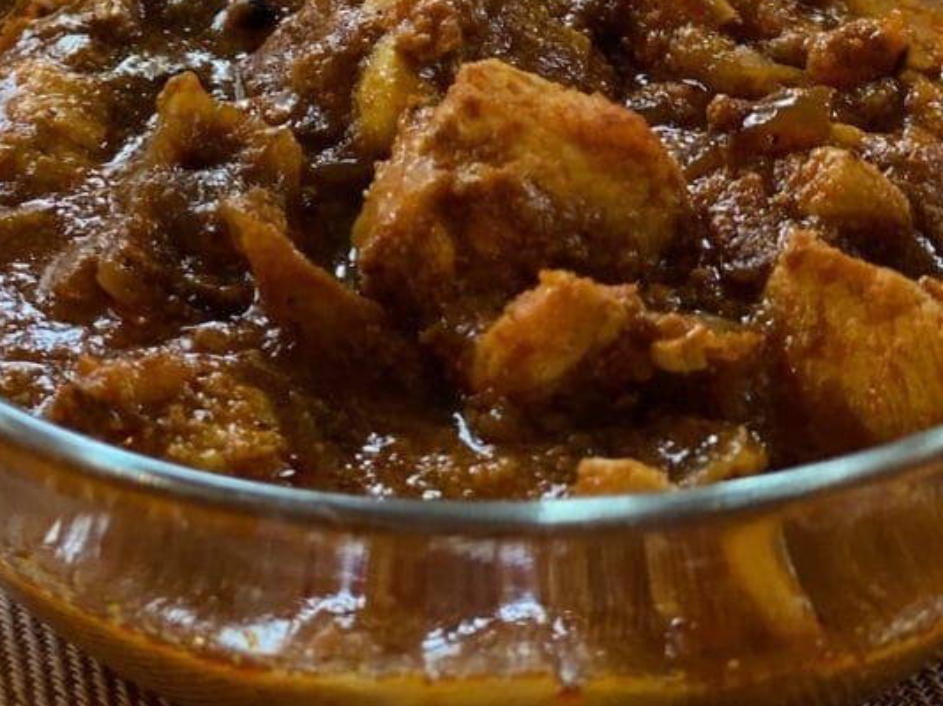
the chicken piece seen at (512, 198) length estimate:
4.1cm
